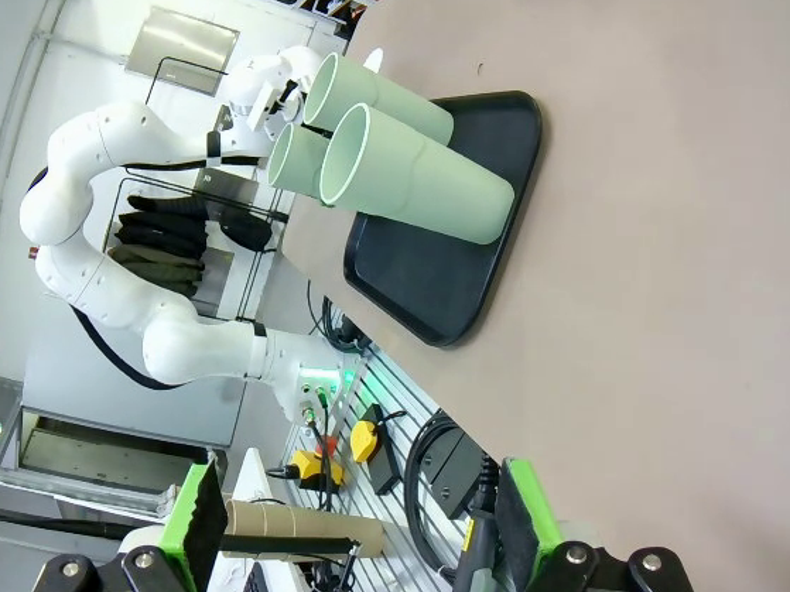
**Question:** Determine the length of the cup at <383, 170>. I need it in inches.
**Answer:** It's 6.6 inches long.

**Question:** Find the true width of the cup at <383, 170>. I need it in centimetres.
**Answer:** Around 7.2 centimetres, I'd say.

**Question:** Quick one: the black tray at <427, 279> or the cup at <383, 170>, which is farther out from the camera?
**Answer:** The black tray is further away.

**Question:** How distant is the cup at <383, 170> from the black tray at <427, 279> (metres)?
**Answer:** About 0.197 metres, straight-line.

